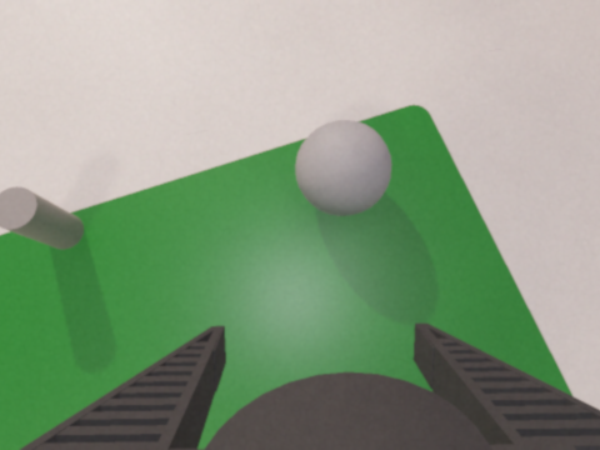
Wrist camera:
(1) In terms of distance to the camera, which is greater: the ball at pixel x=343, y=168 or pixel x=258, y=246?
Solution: Pixel x=258, y=246.
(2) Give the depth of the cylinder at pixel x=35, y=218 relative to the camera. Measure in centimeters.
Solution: 20 centimetres.
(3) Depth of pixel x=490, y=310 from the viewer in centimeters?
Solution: 24 centimetres.
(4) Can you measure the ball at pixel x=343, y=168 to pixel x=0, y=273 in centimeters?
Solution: 22 centimetres.
